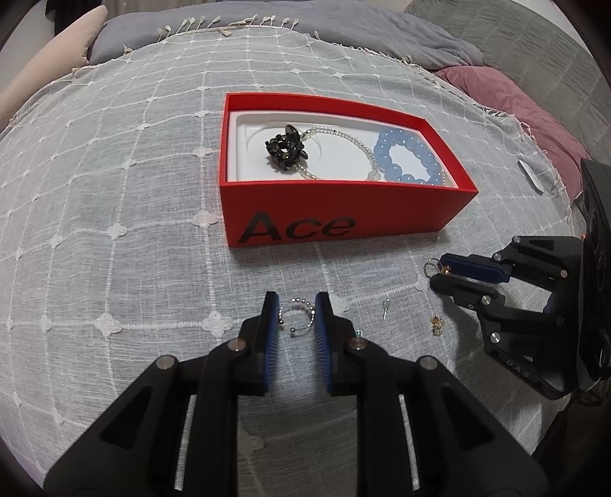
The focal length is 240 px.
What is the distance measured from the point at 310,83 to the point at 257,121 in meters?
0.206

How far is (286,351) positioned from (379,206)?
0.098m

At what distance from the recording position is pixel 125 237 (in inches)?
5.25

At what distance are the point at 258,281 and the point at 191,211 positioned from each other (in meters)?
0.069

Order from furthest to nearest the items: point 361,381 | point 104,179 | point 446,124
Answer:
point 446,124 → point 104,179 → point 361,381

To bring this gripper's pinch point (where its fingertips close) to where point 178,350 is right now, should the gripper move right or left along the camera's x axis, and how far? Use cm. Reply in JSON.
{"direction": "left", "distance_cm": 6.5}

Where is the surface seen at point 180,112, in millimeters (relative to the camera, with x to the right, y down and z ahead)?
(-129, -143, 210)

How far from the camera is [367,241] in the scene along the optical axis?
164 mm

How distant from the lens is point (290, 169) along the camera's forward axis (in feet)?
0.450

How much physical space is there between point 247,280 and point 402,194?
10.3 cm

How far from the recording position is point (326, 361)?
77 millimetres

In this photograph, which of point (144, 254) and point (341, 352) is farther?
point (144, 254)

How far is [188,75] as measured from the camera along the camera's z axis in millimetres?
267

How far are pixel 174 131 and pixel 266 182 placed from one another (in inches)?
6.46

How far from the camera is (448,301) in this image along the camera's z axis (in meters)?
0.148

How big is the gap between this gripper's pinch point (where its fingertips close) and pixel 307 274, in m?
0.021

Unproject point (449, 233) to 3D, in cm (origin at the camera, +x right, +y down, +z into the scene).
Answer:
(14.1, -0.7, 18.2)

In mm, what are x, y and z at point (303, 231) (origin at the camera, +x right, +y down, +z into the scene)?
(5, -6, 142)

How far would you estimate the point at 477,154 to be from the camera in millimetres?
288

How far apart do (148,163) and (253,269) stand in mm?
137

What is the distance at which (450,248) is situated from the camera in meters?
0.174

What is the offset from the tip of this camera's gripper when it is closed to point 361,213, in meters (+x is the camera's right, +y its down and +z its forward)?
(0.039, -0.051, 0.004)

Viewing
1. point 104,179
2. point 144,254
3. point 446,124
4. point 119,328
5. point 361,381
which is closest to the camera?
point 361,381

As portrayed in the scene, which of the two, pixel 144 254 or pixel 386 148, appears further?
pixel 386 148

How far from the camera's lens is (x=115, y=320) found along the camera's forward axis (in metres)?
0.106

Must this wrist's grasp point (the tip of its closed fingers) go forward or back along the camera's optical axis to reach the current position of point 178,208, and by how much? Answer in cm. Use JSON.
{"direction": "forward", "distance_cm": 2.2}

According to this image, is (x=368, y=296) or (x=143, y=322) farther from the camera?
(x=368, y=296)
